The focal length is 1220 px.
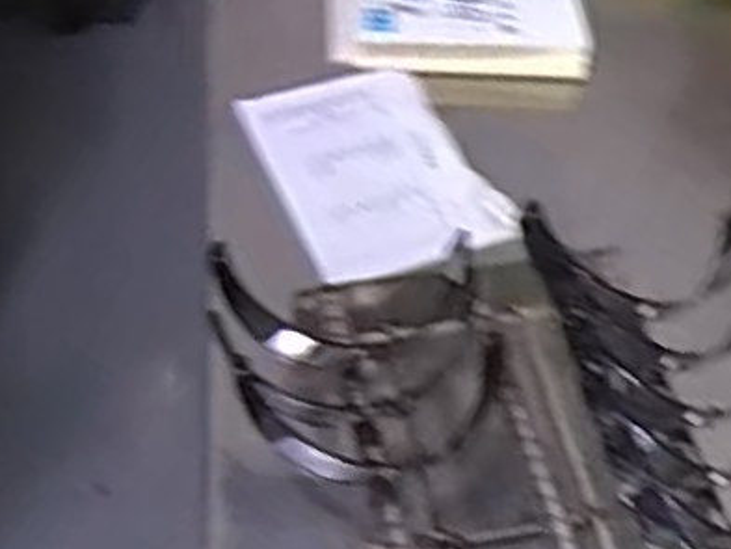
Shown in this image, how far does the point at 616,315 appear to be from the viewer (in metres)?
0.70

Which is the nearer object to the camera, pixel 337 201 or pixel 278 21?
pixel 337 201

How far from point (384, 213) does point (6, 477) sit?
0.90 m

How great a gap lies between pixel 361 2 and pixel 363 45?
0.181ft

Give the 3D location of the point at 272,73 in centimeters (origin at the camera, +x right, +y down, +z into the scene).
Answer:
(-7.0, -15.0, 94.0)

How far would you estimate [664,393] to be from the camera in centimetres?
68.1

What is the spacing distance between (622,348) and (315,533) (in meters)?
0.21

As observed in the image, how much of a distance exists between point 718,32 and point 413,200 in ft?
1.21

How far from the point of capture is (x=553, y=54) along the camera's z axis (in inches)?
36.42

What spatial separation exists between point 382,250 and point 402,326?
85 millimetres

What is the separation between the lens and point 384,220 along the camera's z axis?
32.52 inches

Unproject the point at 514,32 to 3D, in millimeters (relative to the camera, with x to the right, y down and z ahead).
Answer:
(112, -180, 933)

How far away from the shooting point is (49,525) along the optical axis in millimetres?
1520

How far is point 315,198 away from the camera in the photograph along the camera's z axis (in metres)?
0.84

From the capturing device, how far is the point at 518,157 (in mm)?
992

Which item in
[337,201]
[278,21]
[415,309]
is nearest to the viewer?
[415,309]

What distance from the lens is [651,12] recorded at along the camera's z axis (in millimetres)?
1042

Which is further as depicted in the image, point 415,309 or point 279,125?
point 279,125

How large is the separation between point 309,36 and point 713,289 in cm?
39.8

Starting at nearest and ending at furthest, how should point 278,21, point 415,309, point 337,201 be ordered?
point 415,309 < point 337,201 < point 278,21

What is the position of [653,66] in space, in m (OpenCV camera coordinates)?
(0.247, -0.176, 1.057)

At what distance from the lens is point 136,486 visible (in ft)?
5.14
